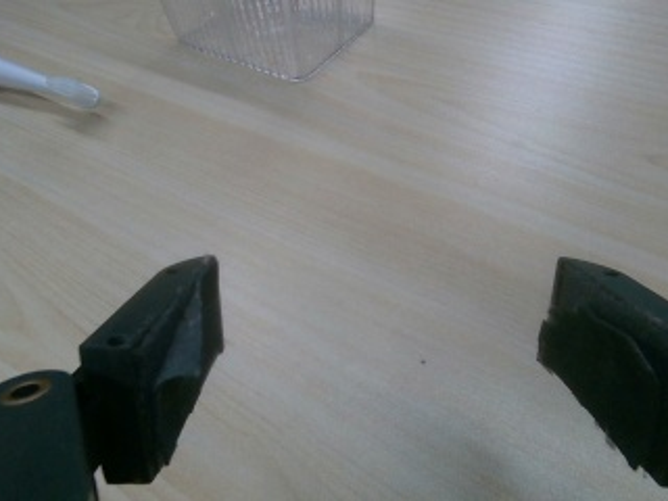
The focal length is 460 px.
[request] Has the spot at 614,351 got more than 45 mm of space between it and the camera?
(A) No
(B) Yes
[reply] (B)
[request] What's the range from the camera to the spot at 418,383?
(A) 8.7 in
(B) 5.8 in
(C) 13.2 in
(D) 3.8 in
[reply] (B)
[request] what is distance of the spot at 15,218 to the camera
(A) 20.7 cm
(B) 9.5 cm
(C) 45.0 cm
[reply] (A)
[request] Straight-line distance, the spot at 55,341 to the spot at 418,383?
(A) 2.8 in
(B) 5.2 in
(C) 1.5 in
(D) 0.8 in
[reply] (B)
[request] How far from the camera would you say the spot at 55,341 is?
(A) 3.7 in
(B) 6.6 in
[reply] (B)
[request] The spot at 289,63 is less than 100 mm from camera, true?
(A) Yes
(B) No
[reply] (B)
